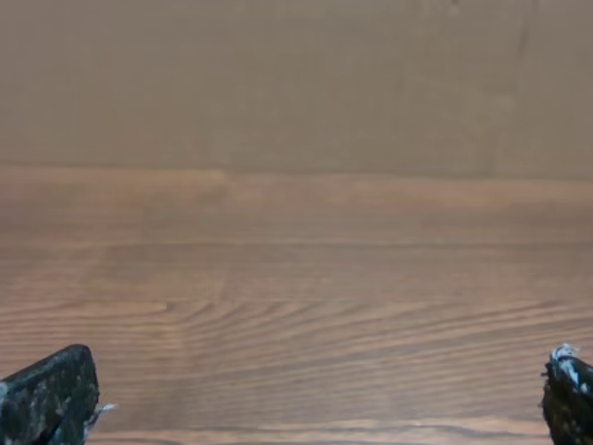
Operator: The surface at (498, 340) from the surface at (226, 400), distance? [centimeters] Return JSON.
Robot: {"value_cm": 23.4}
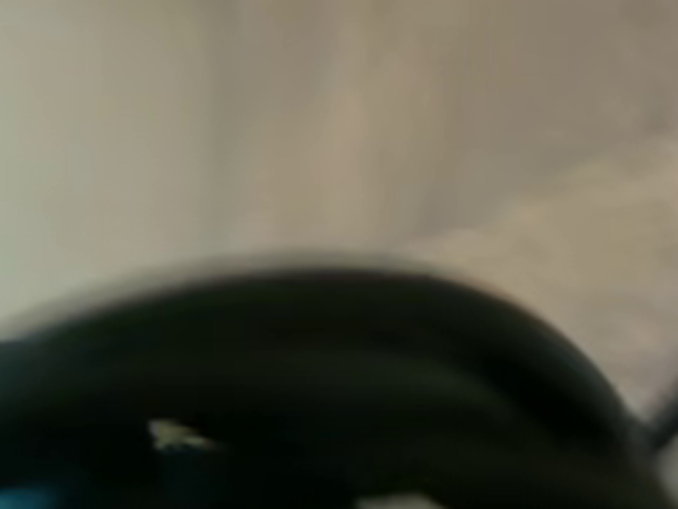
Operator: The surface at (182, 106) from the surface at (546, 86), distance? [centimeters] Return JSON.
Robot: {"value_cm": 65.1}
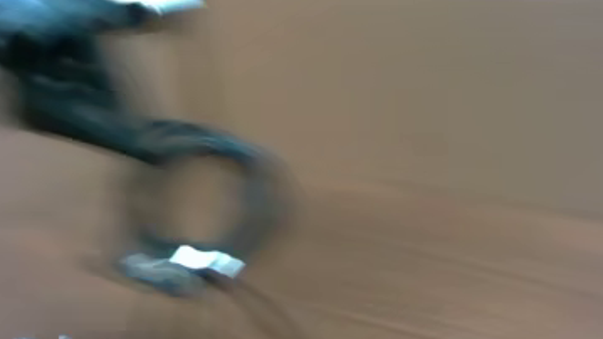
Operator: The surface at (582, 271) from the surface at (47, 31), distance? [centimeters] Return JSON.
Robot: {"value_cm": 49.0}
